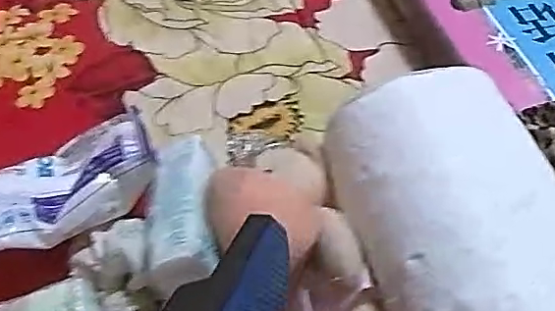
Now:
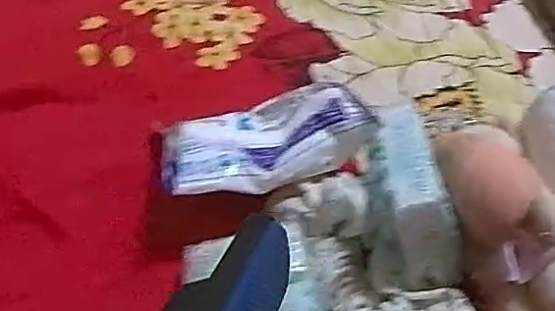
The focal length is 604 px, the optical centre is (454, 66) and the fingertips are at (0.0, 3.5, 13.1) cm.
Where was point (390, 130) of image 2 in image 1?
[164, 170]
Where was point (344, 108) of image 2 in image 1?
[125, 147]
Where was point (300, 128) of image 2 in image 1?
[84, 172]
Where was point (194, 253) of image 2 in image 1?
out of view
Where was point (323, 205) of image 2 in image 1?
[105, 258]
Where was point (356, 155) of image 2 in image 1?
[144, 197]
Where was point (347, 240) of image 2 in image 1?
[134, 294]
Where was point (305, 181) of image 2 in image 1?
[95, 229]
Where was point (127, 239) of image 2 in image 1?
out of view
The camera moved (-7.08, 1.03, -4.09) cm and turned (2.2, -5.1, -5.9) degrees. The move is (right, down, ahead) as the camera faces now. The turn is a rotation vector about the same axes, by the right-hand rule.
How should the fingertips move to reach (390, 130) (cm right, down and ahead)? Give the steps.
Same point in image 1: (164, 170)
Lens distortion: too large to triangulate
Estimated depth ≈ 26.8 cm
Right of the camera = (x − centre x) × depth ÷ focal length = (390 − 454) × 26.8 ÷ 604 = -2.8 cm
Down from the camera = (y − centre y) × depth ÷ focal length = (130 − 66) × 26.8 ÷ 604 = 2.8 cm
From the fingertips = (right, down, depth) − fingertips = (-2.8, 2.8, 26.8) − (0.0, 3.5, 13.1) = (-2.8, -0.7, 13.7) cm
Between the fingers? no
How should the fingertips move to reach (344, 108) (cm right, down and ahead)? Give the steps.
Same point in image 1: (125, 147)
Lens distortion: too large to triangulate
Estimated depth ≈ 27.6 cm
Right of the camera = (x − centre x) × depth ÷ focal length = (344 − 454) × 27.6 ÷ 604 = -5.0 cm
Down from the camera = (y − centre y) × depth ÷ focal length = (108 − 66) × 27.6 ÷ 604 = 1.9 cm
From the fingertips = (right, down, depth) − fingertips = (-5.0, 1.9, 27.6) − (0.0, 3.5, 13.1) = (-5.0, -1.6, 14.5) cm
Between the fingers? no
